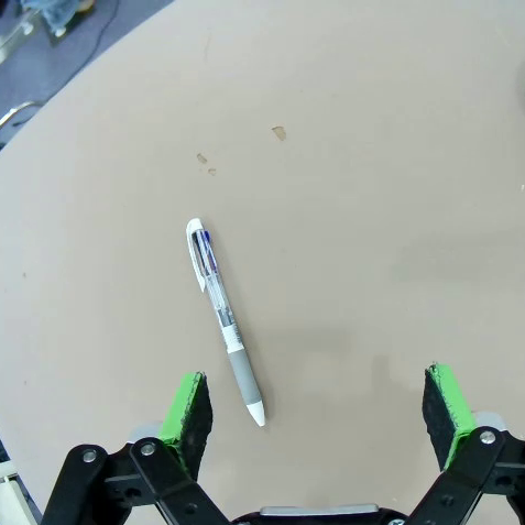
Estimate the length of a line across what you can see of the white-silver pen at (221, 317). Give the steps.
Actual span: about 13.9 cm
Edges: (191, 220), (256, 424)
Span in the image = sqrt((256 - 191)^2 + (424 - 220)^2) = 214 px
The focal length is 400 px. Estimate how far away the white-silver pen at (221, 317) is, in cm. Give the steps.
Depth = focal length * actual span / span in the image = 400 * 13.9 / 214 = 26.0 cm
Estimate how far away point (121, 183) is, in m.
0.276
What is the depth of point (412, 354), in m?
0.235
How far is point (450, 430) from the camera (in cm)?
11.1
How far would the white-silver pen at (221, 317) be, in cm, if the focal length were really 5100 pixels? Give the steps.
Depth = focal length * actual span / span in the image = 5100 * 13.9 / 214 = 331.3 cm
